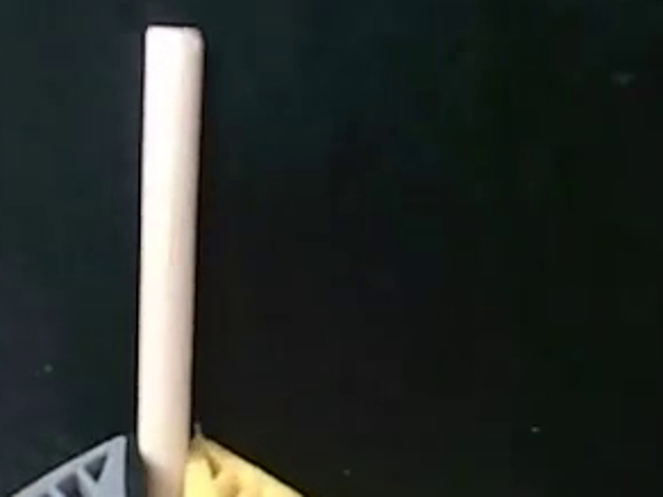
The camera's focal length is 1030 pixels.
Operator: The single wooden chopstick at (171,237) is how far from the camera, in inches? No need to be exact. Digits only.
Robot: 5
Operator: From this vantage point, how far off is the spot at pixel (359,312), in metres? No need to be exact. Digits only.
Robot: 0.13
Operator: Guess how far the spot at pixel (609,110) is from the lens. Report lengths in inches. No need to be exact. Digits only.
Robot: 5
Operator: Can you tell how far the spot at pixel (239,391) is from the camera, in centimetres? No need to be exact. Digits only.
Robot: 13
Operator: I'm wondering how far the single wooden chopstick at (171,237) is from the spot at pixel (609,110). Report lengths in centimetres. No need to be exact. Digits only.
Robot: 5
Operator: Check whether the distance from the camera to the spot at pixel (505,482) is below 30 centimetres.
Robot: yes
